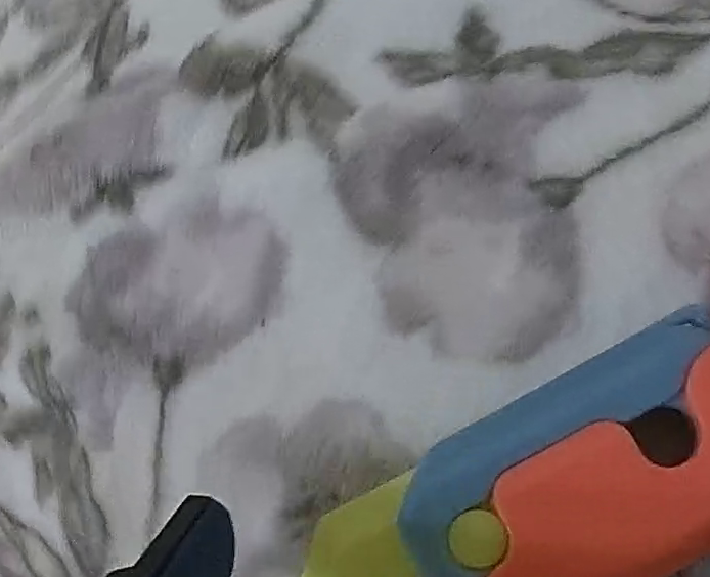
Measured in 3D, the distance from the point at (16, 234) to the point at (215, 448) is 10 cm.
The camera sees the point at (346, 44) at a depth of 16 cm.
Between the point at (368, 354) and the point at (263, 63), the distance is 9 cm.
The point at (215, 448) is at a depth of 14 cm.
In the real scene, the point at (346, 44) and the point at (213, 469) are separated by 11 cm, point to point.
From the camera's viewpoint, the closer of the point at (368, 354) and the point at (16, 234) is the point at (368, 354).
The depth of the point at (263, 63) is 17 cm.
The camera is separated from the point at (213, 469) by 14 cm.
